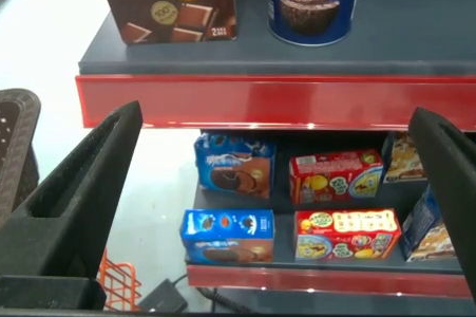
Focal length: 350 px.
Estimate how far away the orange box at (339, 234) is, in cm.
47.2
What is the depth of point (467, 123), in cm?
23.6
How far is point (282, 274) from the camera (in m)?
0.512
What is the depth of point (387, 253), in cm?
49.8
